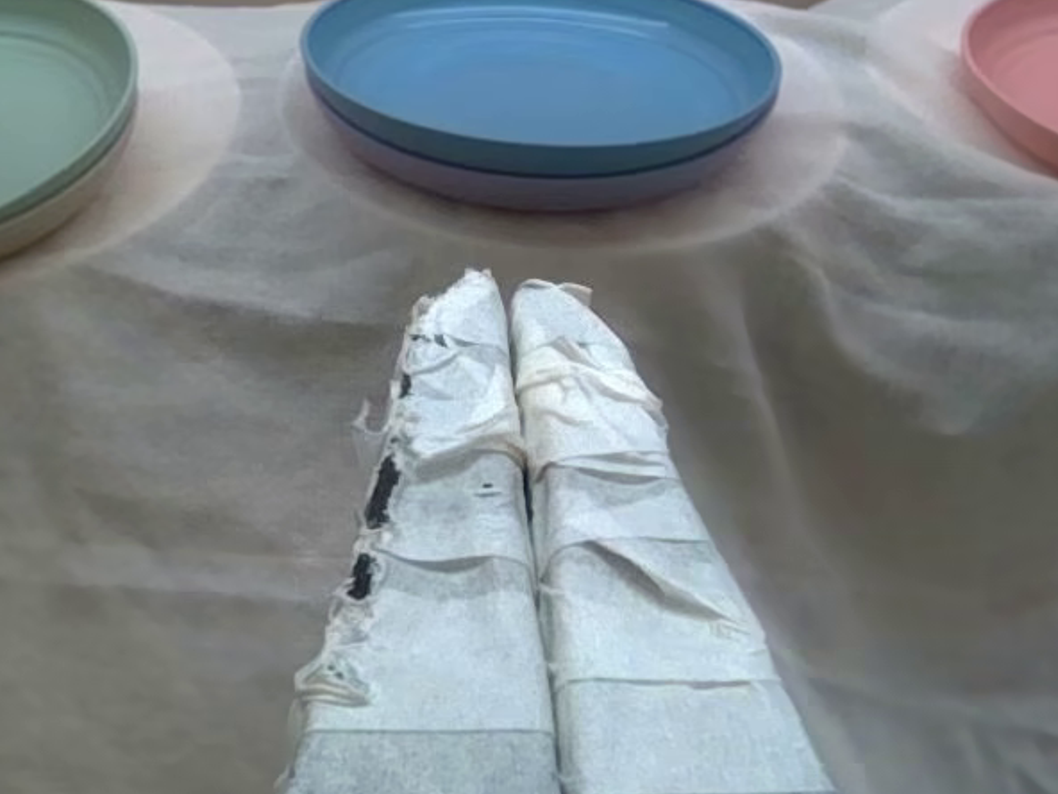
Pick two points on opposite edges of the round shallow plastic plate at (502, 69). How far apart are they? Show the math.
Real size ≈ 19.2 cm
Opposite edges: (305, 58), (778, 85)
Size in pixels = √((778 - 305)² + (85 - 58)²) = 474 px
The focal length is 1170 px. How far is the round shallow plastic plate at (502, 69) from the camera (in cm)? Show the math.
Depth = focal length · real size / size in pixels = 1170 · 19.2 / 474 = 47.4 cm
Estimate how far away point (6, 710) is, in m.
0.421
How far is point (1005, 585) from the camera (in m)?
0.461
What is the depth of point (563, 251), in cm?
41.4
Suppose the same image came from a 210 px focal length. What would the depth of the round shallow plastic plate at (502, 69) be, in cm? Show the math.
Depth = focal length · real size / size in pixels = 210 · 19.2 / 474 = 8.5 cm
